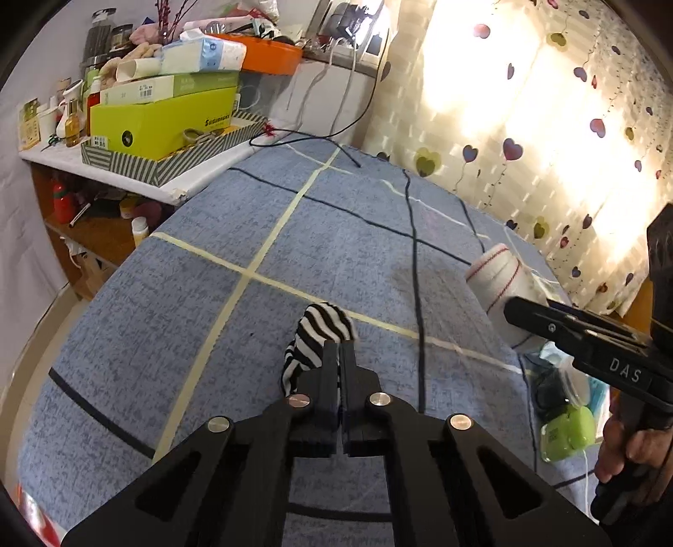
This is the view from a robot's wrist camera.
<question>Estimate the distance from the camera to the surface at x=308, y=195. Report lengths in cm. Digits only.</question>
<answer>32.9</answer>
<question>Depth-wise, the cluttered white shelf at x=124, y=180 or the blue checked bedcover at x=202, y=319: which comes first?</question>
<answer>blue checked bedcover</answer>
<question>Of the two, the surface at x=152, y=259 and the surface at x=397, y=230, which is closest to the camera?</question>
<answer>surface at x=152, y=259</answer>
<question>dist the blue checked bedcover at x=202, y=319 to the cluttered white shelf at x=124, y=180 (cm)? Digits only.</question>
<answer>27.6</answer>
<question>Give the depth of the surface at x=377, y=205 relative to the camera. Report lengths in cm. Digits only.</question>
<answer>37.8</answer>
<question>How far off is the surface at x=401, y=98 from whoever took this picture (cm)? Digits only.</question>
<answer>45.9</answer>
